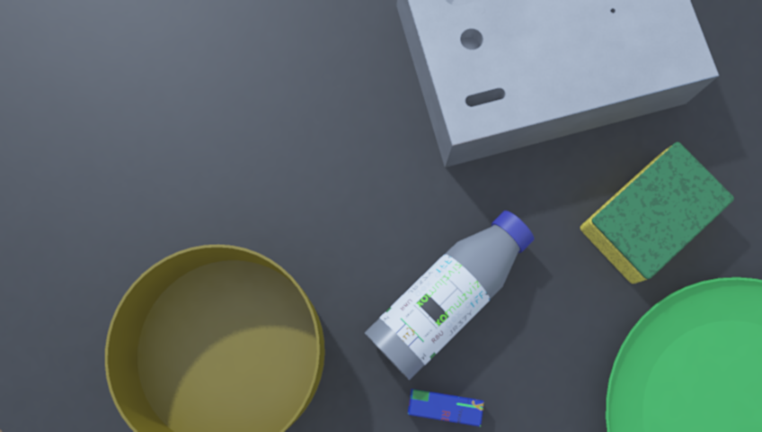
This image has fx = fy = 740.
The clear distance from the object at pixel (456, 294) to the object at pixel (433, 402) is 8 millimeters.
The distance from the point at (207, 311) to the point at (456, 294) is 185 millimeters.
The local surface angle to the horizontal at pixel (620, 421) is 21 degrees.
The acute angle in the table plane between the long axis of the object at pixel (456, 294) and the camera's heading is 45 degrees.
